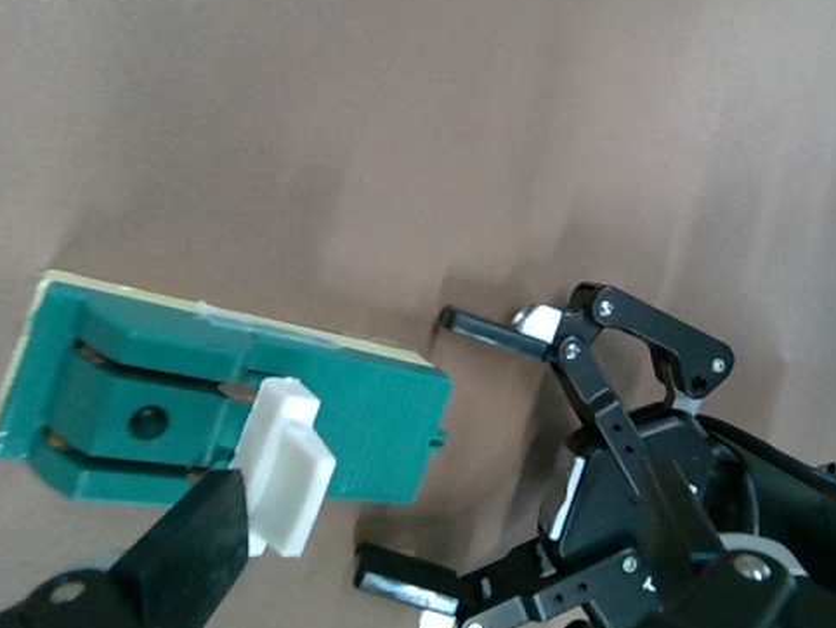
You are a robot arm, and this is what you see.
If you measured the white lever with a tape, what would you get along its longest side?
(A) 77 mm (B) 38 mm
B
